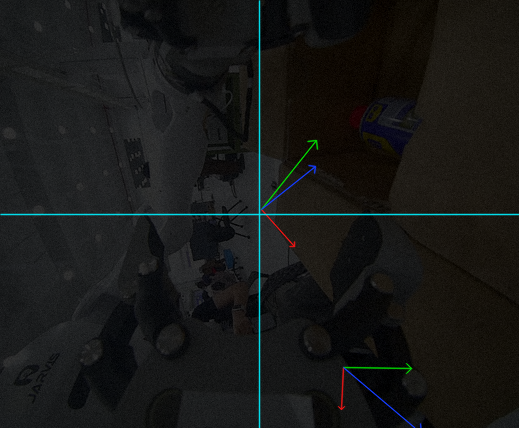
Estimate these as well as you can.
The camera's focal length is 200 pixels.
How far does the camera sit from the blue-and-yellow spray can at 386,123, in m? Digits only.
0.22
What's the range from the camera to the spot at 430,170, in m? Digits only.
0.10
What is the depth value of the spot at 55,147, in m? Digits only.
3.86
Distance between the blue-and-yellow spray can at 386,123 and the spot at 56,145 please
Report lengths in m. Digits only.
5.79
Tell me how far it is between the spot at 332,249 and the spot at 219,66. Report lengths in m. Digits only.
0.21
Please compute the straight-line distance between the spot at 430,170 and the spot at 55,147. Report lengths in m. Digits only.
5.83
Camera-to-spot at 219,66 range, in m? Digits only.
0.15
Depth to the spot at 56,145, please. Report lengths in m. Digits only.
3.88
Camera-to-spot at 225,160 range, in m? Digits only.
3.05
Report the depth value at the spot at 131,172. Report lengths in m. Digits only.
5.96
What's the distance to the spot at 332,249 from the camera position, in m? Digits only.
0.21
